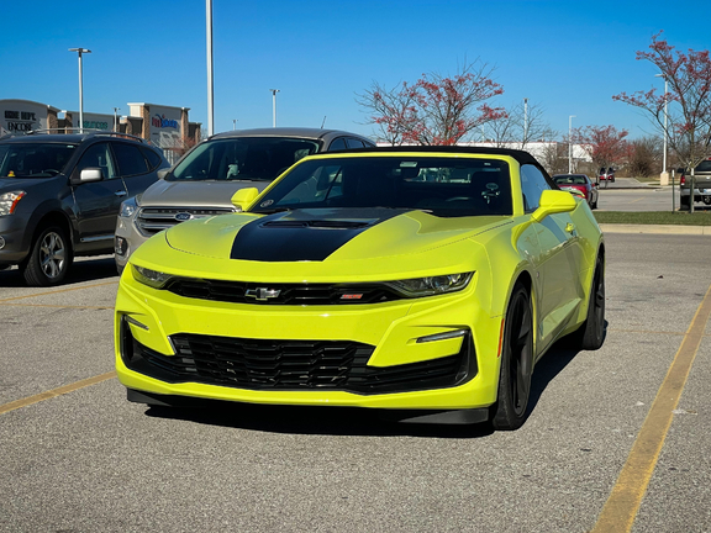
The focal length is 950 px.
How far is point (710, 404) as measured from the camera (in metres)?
5.45

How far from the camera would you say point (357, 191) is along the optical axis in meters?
6.02

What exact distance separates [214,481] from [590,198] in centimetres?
3130

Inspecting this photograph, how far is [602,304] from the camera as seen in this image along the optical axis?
7349 millimetres

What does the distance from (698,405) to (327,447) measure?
229cm

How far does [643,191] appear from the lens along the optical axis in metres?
55.2

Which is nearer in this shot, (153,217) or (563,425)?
(563,425)

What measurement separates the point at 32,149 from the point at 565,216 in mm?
7774

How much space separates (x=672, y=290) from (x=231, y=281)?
25.1ft

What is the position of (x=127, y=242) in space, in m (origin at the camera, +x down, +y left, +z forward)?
(-0.25, 2.41, 10.00)

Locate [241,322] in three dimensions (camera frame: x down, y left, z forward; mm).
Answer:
(257, 522, 4321)

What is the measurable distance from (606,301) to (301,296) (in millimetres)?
6184

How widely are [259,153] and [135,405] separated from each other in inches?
231

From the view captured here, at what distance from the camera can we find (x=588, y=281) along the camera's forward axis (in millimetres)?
6806

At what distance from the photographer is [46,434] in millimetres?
4752

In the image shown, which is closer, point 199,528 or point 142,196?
point 199,528

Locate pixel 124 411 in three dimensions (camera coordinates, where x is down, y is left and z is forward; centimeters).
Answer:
(80, 127, 521)

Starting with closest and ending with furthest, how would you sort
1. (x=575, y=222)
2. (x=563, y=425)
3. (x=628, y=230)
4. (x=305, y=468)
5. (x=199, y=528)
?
(x=199, y=528), (x=305, y=468), (x=563, y=425), (x=575, y=222), (x=628, y=230)

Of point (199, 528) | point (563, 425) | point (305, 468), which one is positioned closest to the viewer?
point (199, 528)

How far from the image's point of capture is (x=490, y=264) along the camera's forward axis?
4.50m

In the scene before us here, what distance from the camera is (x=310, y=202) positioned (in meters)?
6.04

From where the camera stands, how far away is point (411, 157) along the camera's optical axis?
6183mm
